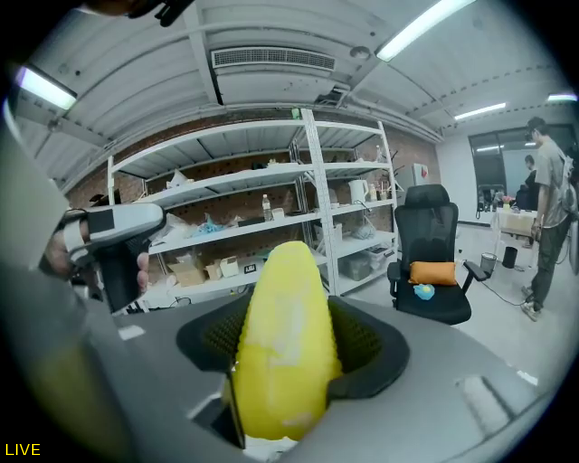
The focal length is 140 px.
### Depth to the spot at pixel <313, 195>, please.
about 1.73 m

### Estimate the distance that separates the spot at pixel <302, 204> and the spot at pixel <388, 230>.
about 1.71 m

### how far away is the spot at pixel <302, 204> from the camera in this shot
about 1.68 m

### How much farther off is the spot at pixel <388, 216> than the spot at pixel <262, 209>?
about 0.47 m

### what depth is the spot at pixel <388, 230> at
about 2.14 m

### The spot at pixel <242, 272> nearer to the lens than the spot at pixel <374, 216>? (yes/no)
yes

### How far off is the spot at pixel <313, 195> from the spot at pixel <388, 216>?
about 1.51 m

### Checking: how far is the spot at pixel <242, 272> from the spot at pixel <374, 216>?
about 2.10 m

